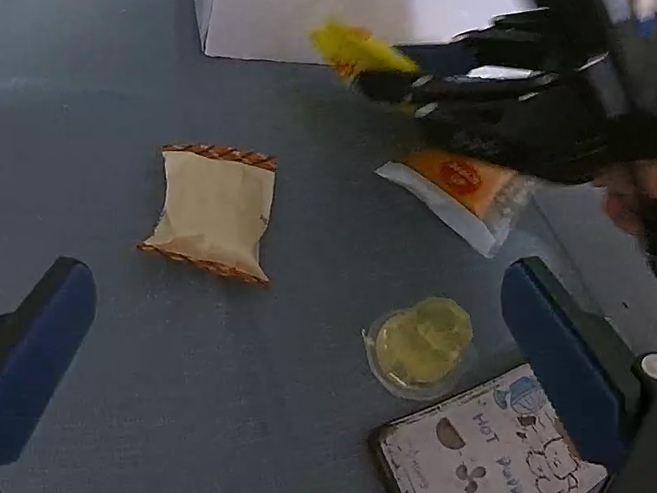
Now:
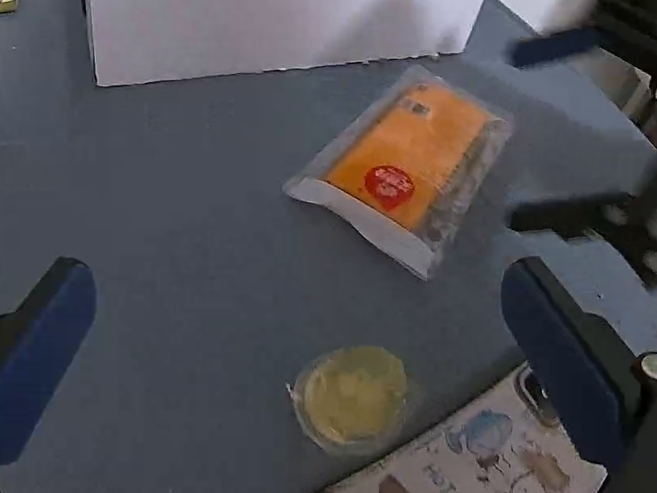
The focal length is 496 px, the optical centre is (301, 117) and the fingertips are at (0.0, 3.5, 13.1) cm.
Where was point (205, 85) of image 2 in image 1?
[302, 70]
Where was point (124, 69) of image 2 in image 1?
[232, 43]
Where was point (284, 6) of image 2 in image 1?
[385, 13]
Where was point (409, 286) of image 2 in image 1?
[474, 261]
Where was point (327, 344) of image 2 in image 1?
[400, 300]
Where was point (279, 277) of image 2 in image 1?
[362, 238]
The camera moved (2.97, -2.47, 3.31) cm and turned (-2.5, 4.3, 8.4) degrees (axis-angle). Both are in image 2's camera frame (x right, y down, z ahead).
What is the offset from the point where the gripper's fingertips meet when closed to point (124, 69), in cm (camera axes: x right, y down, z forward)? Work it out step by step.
Match in image 1: (232, 43)
Lens distortion: too large to triangulate
Estimated depth ≈ 28.0 cm
Right of the camera ≈ -10.5 cm
Down from the camera ≈ -2.9 cm
From the fingertips = (right, down, depth) − fingertips = (-10.5, -2.9, 28.0) − (0.0, 3.5, 13.1) = (-10.5, -6.4, 14.9) cm
Between the fingers? no
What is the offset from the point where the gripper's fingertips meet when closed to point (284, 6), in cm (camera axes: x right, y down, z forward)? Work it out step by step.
Match in image 1: (385, 13)
Lens distortion: small
Without the rotation = (385, 13) rotated by (2.5, -4.3, -8.4) degrees = (330, -17)
Shift in x = 330 − 284 = 46 px
Pixels from centre = 330 − 301 = 29 px
Depth = (focal length × move right − pixels from centre × move ahead) / shift = (496 × 2.97 − 29 × 3.31) / 46 = (1473.12 − 95.99) / 46 = 1377.13 / 46 = 29.9 cm
Right of the camera ≈ -1.1 cm
Down from the camera ≈ -6.8 cm
From the fingertips = (right, down, depth) − fingertips = (-1.1, -6.8, 29.9) − (0.0, 3.5, 13.1) = (-1.1, -10.3, 16.8) cm
Between the fingers? no
